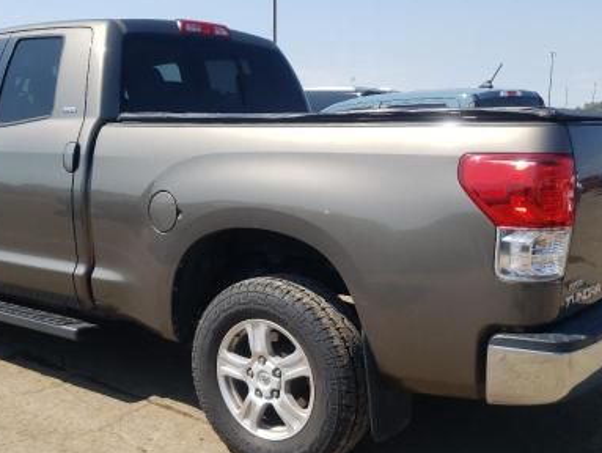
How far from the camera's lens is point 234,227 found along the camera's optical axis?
3219 millimetres

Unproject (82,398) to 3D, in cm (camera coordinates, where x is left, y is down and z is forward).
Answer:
(115, 91, 406)

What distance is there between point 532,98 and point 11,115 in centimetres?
728

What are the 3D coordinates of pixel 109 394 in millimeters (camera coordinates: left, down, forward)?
(1029, 899, 4149)

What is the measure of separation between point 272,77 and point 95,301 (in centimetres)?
194

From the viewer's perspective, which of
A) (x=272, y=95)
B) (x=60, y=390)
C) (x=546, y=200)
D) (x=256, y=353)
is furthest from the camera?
(x=272, y=95)

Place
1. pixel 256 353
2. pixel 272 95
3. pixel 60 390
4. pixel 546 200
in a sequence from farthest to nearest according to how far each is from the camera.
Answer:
pixel 272 95
pixel 60 390
pixel 256 353
pixel 546 200

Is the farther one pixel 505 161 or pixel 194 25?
pixel 194 25

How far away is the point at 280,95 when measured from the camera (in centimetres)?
505

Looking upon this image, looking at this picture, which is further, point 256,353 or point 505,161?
point 256,353

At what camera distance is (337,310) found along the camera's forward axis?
3.09 metres

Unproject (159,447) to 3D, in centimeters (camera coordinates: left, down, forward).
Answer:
(64, 100, 349)

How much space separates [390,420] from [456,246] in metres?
0.81

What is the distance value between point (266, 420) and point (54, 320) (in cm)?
131

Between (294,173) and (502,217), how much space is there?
81 cm

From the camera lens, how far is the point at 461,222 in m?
2.68

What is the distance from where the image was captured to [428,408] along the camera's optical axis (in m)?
4.09

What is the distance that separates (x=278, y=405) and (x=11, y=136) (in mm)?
2061

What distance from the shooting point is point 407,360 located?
113 inches

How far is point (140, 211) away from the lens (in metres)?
3.52

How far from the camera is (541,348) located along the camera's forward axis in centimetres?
263

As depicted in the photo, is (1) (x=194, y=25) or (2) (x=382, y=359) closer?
(2) (x=382, y=359)

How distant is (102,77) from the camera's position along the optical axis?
12.6 ft
